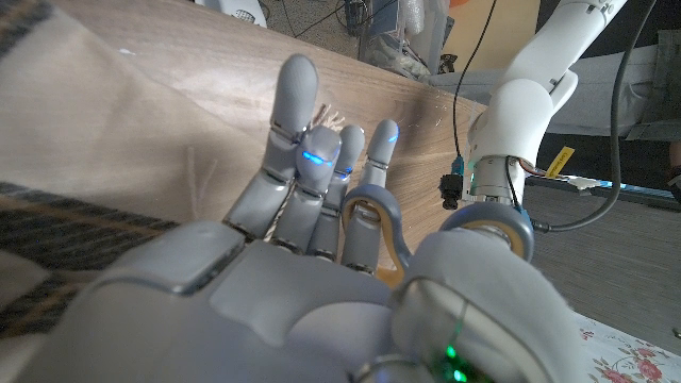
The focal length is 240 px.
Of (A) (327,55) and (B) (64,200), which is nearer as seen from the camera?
(B) (64,200)

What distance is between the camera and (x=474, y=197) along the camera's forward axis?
0.959 feet

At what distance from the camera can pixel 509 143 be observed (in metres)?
0.279

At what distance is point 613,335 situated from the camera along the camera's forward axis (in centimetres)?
82.3

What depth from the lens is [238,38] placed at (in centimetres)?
17.7

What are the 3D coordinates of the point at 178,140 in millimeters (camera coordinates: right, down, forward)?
(-111, -36, 158)

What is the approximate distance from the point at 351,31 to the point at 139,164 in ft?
4.573

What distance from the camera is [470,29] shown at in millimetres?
1634

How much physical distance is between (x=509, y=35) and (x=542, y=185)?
92.2 centimetres

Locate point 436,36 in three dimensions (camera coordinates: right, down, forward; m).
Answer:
(0.550, -0.902, 1.420)

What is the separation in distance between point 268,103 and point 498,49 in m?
1.944

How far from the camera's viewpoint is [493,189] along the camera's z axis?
0.280m

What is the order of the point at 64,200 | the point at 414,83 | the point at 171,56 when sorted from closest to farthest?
the point at 64,200 < the point at 171,56 < the point at 414,83

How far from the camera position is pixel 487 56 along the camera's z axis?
1.622 m

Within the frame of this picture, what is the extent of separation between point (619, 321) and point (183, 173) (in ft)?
7.582

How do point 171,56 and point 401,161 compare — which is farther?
point 401,161

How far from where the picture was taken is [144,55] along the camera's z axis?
0.467ft

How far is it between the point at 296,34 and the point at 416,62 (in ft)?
2.167

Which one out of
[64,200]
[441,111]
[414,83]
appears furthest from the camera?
[441,111]

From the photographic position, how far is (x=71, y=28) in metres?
0.118

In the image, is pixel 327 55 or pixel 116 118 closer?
pixel 116 118

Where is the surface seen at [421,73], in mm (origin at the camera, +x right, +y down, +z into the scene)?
(443, -669, 1366)

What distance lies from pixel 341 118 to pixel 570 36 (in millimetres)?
301
